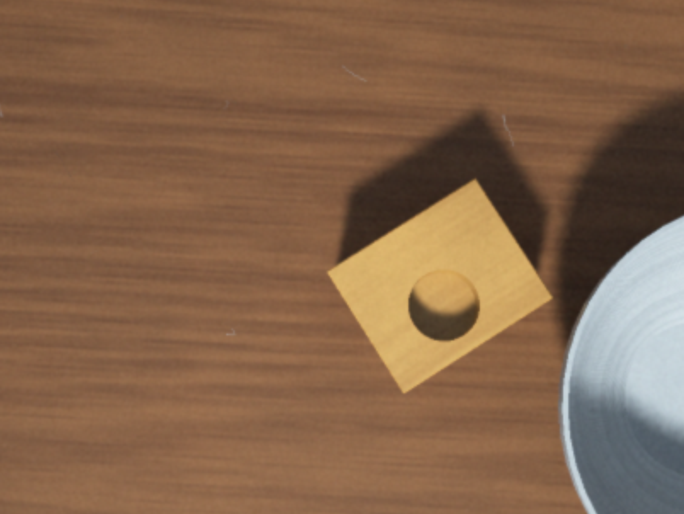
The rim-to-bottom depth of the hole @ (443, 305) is 0.5 inches.
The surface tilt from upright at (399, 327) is 90 degrees.
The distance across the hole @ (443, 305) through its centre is 1.0 inches.
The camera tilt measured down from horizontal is 83 degrees.
